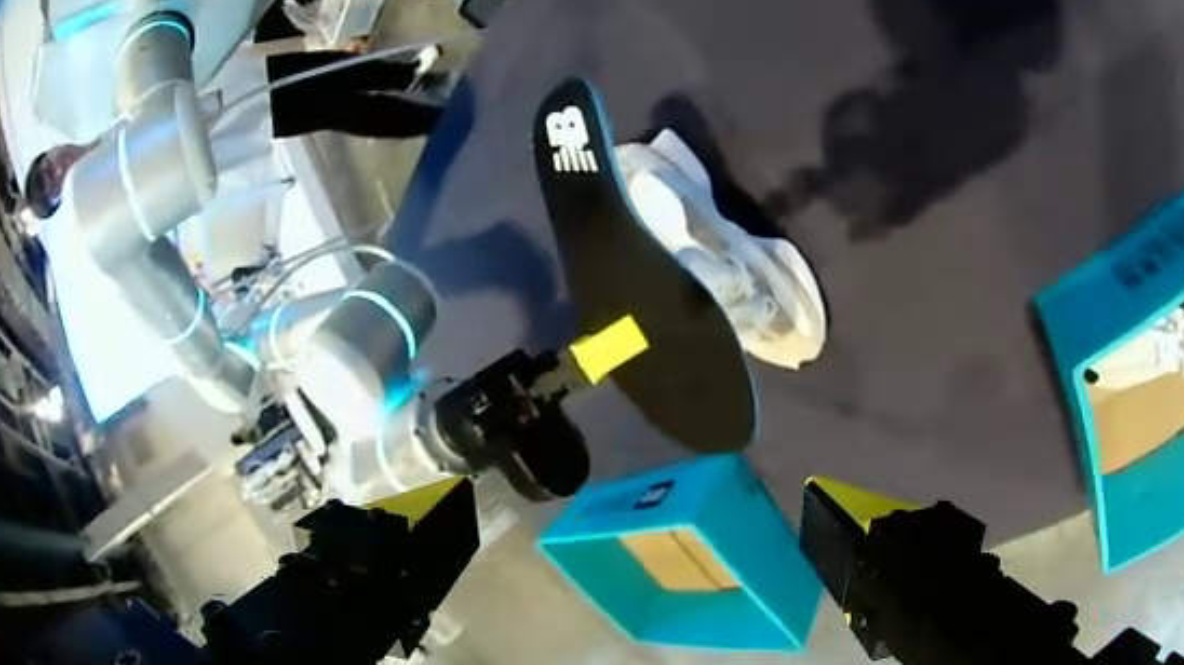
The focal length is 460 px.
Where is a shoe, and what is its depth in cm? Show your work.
Position in the image: (757, 279)
Opposite edges: (645, 146), (816, 355)
Apparent size = √((816 − 645)² + (355 − 146)²) = 270 px
Actual size ≈ 25.6 cm
Distance = focal length × actual size / apparent size = 460 × 25.6 / 270 = 43.6 cm
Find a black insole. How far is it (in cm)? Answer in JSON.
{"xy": [690, 383], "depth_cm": 26.4}
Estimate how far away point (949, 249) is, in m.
0.357
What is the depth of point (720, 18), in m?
0.376
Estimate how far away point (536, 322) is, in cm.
67.5
